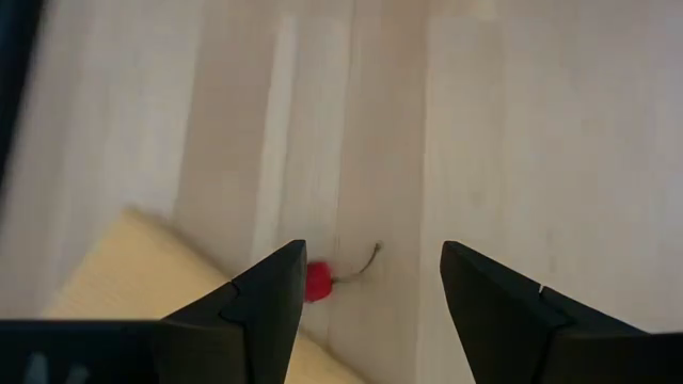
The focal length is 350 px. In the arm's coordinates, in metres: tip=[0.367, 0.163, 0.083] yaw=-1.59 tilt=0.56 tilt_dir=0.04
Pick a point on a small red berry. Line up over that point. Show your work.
Small red berry: at (318, 283)
Going straight down, the gripper lands at: (369, 262)
Error right in the picture ≈ -0.027 m
Error up in the picture ≈ -0.012 m
Picture right, in the arm's axes = (cos(yaw), sin(yaw)) = (cos(-1.59), sin(-1.59)) = (-0.019, -1.000)
Picture up, in the arm's axes = (-sin(yaw), cos(yaw)) = (1.000, -0.019)
Move = error right × picture right + error up × picture up = -0.027 × (-0.019, -1.000) + (-0.012) × (1.000, -0.019) = (-0.011, 0.027) m
Target = tip + move = (0.367, 0.163) + (-0.011, 0.027) = (0.356, 0.190) m
Length of the move = √((-0.011)² + 0.027²) = 0.029 m
Lined up before moving (within 0.02 m)? 0.029 ≥ 0.02, so no
